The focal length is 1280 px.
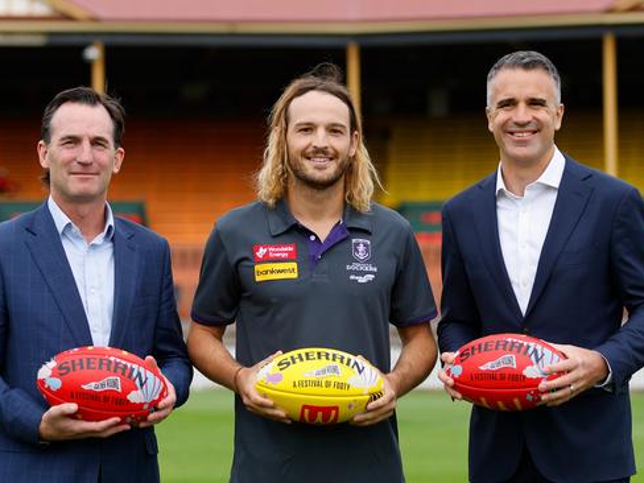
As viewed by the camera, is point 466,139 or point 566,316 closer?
point 566,316

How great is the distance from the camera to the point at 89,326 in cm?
503

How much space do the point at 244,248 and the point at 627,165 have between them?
29.3 m

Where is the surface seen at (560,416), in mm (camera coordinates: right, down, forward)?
(975, 716, 5262)

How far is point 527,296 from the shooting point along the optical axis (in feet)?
17.4

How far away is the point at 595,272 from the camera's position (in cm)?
521

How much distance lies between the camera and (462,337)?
5.51 meters

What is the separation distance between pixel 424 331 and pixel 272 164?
96 cm

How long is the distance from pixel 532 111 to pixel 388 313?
40.0 inches

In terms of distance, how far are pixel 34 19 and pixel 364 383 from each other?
2478 cm

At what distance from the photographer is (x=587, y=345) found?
5228 mm

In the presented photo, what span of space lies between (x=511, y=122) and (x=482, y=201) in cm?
38

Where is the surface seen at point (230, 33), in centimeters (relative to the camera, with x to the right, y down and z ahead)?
(-205, -464, 2861)

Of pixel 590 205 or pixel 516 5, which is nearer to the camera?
pixel 590 205

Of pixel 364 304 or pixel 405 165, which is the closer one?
pixel 364 304

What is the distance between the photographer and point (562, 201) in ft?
17.3

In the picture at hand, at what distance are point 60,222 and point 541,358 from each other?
1.98 metres

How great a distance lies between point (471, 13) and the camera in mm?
29076

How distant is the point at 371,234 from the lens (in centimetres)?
529

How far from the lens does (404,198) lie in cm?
3311

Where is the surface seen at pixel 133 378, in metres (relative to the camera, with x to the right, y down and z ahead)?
(-0.71, 0.52, 4.83)
